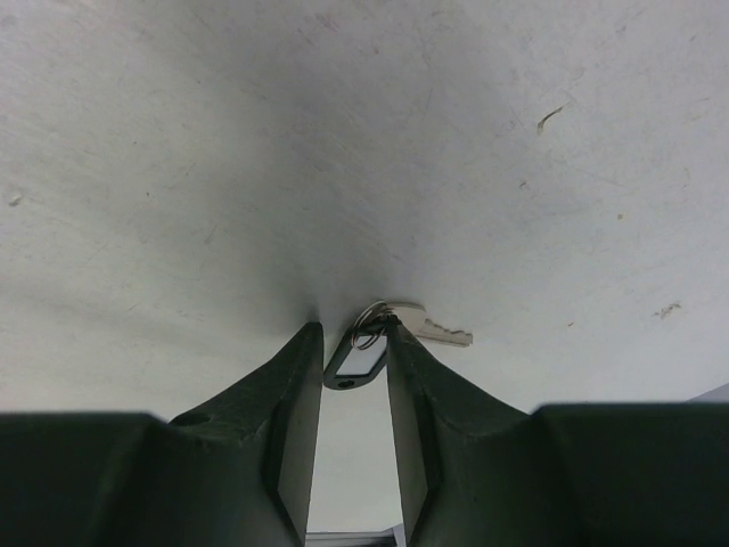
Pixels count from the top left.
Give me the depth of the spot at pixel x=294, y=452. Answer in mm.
Roughly 82 mm
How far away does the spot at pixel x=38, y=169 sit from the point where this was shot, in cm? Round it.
Roughly 9 cm
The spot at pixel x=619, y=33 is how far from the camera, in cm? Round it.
Roughly 9 cm
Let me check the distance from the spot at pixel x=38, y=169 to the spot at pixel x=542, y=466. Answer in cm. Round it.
Roughly 10 cm
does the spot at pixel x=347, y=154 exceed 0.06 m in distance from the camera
Yep
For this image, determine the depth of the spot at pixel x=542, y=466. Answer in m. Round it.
Roughly 0.03 m
